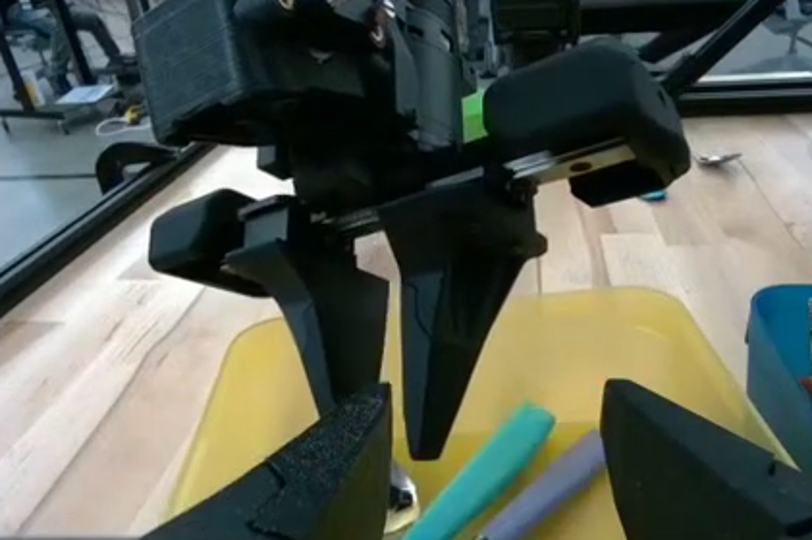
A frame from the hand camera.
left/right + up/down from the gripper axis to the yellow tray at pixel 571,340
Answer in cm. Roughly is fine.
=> right 5 cm, down 6 cm
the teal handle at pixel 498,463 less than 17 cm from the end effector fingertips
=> yes
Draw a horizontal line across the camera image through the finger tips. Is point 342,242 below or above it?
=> above
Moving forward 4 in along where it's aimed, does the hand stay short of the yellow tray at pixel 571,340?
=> yes
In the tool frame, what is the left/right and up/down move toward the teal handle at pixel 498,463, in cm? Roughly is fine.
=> right 1 cm, down 9 cm
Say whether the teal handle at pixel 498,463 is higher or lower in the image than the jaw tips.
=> lower
